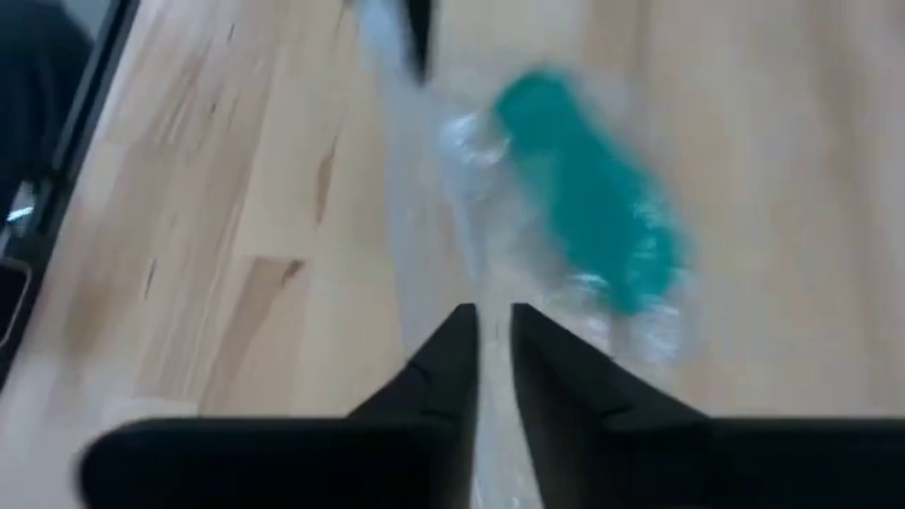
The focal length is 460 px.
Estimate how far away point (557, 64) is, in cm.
26.1
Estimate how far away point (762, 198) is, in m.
0.233
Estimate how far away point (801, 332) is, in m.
0.214
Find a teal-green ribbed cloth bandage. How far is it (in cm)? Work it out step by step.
Position in the image: (596, 191)
Endpoints: (522, 77), (659, 298)
Apparent span = √((659 - 522)² + (298 - 77)²) = 260 px
Physical span ≈ 13.9 cm
Depth = focal length · physical span / apparent span = 460 · 13.9 / 260 = 24.6 cm
